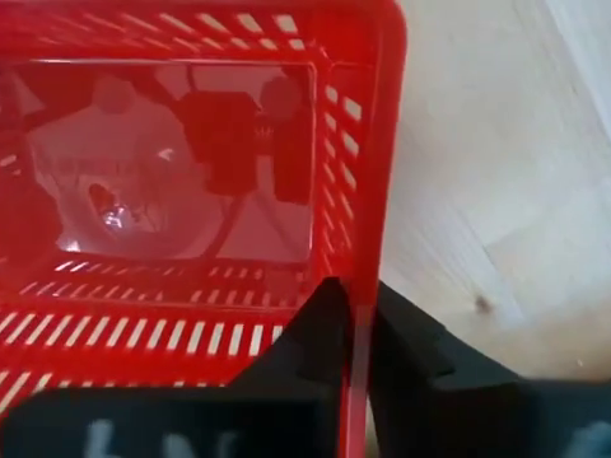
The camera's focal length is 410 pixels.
checking depth order, the surface at <411, 275> or the surface at <455, 354> nearer the camera? Reply in plain English.
It's the surface at <455, 354>.
Range to the surface at <242, 312>? Use mm. A rough figure will do. Reply in plain English.
Depth: 153 mm.
Find the distance between the surface at <455, 354> and the surface at <238, 169>. Use mm. A rough figure will do. Reply in plain English.
About 92 mm, straight-line.
